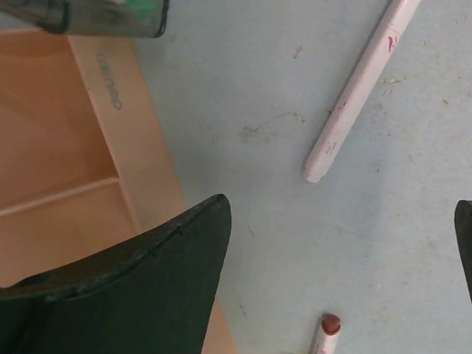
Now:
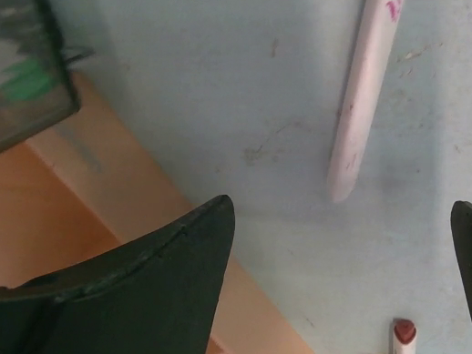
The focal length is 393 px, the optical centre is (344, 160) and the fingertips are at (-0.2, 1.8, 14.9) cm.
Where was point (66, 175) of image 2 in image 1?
[95, 99]
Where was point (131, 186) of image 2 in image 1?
[137, 131]
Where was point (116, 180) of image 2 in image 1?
[127, 121]
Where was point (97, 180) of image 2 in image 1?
[114, 115]
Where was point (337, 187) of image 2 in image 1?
[314, 169]
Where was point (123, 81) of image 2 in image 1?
[163, 49]
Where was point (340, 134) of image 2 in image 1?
[327, 128]
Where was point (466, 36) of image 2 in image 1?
[433, 76]
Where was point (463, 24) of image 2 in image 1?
[432, 67]
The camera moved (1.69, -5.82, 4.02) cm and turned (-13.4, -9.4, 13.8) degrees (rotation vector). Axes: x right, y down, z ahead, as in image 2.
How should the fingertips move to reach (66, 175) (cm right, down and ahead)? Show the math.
Match in image 1: (95, 99)
Lens distortion: small
Without the rotation = (95, 99) rotated by (13.4, 9.4, -13.8) degrees = (151, 63)
Disparity in y = 63 − 175 = -112 px
Pixels from centre = 63 − 160 = -97 px
Depth = (focal length × move down − pixels from centre × move ahead) ÷ disparity = (393 × (-5.82) − (-97) × 4.02) ÷ (-112) = (-2287.26 − (-389.94)) ÷ (-112) = -1897.32 ÷ (-112) = 16.9 cm
Right of the camera ≈ -12.1 cm
Down from the camera ≈ 0.6 cm
Offset = (right, down, depth) − fingertips = (-12.1, 0.6, 16.9) − (-0.2, 1.8, 14.9) = (-11.9, -1.2, 2.0) cm
Would the fingertips close on that exact spot? no
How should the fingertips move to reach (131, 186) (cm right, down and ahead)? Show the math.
Match in image 1: (137, 131)
Lens distortion: small
Without the rotation = (137, 131) rotated by (13.4, 9.4, -13.8) degrees = (197, 83)
Disparity in y = 83 − 186 = -103 px
Pixels from centre = 83 − 160 = -77 px
Depth = (focal length × move down − pixels from centre × move ahead) ÷ disparity = (393 × (-5.82) − (-77) × 4.02) ÷ (-103) = (-2287.26 − (-309.54)) ÷ (-103) = -1977.72 ÷ (-103) = 19.2 cm
Right of the camera = (x − centre x) × depth ÷ focal length = (131 − 344) × 19.2 ÷ 393 = -10.4 cm
Down from the camera = (y − centre y) × depth ÷ focal length = (186 − 160) × 19.2 ÷ 393 = 1.3 cm
Offset = (right, down, depth) − fingertips = (-10.4, 1.3, 19.2) − (-0.2, 1.8, 14.9) = (-10.2, -0.5, 4.3) cm
Would the fingertips close on that exact spot? no
